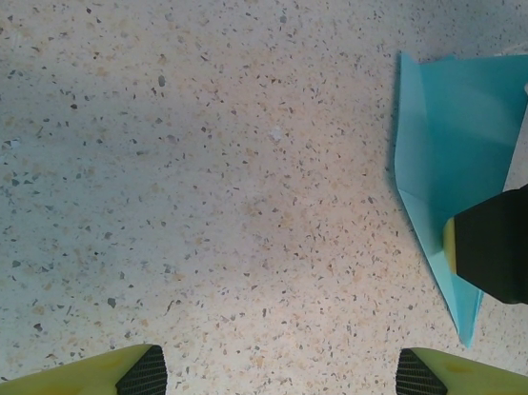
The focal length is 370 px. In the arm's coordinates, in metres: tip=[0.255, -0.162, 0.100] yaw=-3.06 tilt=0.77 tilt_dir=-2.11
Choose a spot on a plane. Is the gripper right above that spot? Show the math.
Plane: pixel (448, 143)
Where the gripper would land: (186, 322)
Error right in the image ≈ 0.174 m
Error up in the image ≈ 0.113 m
Image right, in the arm's axes = (cos(yaw), sin(yaw)) = (cos(-3.06), sin(-3.06)) = (-0.997, -0.082)
Image up, in the arm's axes = (-sin(yaw), cos(yaw)) = (0.082, -0.997)
Move = error right × image right + error up × image up = 0.174 × (-0.997, -0.082) + 0.113 × (0.082, -0.997) = (-0.164, -0.127) m
Target = tip + move = (0.255, -0.162) + (-0.164, -0.127) = (0.091, -0.289) m
Length of the move = √((-0.164)² + (-0.127)²) = 0.207 m
Lined up (within 0.02 m)? 0.207 ≥ 0.02, so no
